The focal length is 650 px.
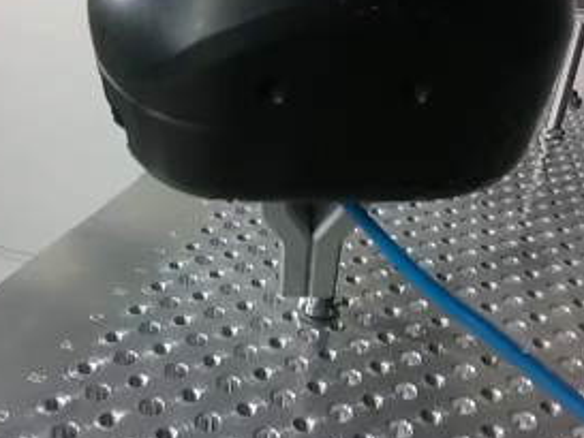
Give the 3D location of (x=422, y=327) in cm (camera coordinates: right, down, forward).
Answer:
(5.4, 4.5, 27.0)

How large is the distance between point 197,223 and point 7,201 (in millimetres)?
1337

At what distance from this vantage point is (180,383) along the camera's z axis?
0.224 metres

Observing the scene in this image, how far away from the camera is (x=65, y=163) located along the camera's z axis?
142.7 cm

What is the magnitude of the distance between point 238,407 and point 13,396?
0.075 m

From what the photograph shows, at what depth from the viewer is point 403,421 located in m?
0.219

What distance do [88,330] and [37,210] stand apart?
4.465 feet

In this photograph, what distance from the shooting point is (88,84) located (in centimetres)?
133.0

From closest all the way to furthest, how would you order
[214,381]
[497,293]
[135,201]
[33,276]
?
1. [214,381]
2. [33,276]
3. [497,293]
4. [135,201]

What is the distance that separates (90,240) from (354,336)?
0.139 metres

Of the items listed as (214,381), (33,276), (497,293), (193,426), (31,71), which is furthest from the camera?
(31,71)

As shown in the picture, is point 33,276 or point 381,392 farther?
point 33,276

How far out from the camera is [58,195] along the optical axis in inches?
57.85

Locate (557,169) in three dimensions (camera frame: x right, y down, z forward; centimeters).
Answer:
(18.3, -3.4, 46.4)

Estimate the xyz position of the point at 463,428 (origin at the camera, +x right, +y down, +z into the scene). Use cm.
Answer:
(5.7, 7.0, 21.9)

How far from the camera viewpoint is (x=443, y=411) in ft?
0.741

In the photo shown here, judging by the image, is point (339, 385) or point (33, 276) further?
point (33, 276)

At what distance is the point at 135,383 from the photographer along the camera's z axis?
227 millimetres

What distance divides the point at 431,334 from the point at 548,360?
45mm

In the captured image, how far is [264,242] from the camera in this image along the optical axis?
0.326 m

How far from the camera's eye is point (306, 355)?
246 mm

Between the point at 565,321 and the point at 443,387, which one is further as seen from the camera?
the point at 565,321

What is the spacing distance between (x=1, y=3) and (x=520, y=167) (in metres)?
1.195
